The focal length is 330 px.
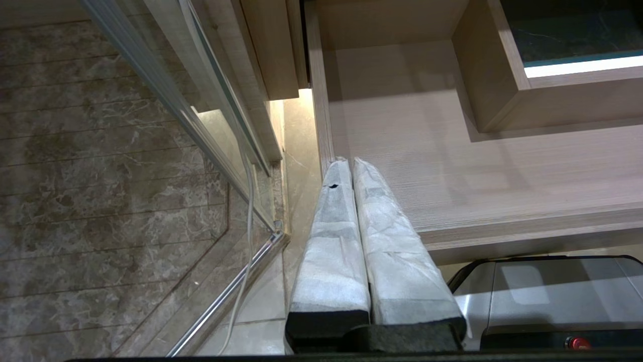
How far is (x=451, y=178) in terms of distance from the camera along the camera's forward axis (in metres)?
0.50

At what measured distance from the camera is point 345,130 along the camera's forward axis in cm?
53.5

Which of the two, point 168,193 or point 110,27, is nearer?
point 110,27

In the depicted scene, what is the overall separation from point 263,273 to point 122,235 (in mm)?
325

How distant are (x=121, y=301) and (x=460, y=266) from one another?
0.65 meters

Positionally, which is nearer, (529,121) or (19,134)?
(529,121)

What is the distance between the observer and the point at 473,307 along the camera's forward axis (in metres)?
0.46

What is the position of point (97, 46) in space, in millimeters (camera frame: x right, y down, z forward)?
(-623, -391, 896)

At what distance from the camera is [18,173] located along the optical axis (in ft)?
2.52

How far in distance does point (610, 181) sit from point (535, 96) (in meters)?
0.20

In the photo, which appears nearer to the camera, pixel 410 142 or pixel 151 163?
pixel 410 142

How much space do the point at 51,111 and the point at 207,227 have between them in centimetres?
53.6

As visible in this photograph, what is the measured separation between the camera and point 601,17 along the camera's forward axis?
61.8 cm

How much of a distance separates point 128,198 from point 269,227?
14.02 inches

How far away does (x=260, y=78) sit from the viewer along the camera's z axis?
54.0 cm

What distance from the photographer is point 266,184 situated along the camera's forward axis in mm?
711

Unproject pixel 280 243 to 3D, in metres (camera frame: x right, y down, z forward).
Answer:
(-0.086, 0.124, 0.703)

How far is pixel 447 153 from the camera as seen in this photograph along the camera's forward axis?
518 millimetres

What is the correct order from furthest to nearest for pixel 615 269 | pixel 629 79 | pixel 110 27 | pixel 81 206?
pixel 81 206, pixel 615 269, pixel 629 79, pixel 110 27

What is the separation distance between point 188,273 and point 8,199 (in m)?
0.48

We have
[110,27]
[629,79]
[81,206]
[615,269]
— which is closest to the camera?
[110,27]

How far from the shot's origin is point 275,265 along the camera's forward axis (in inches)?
27.76

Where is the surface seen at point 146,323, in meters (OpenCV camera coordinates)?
(-0.349, 0.277, 0.645)
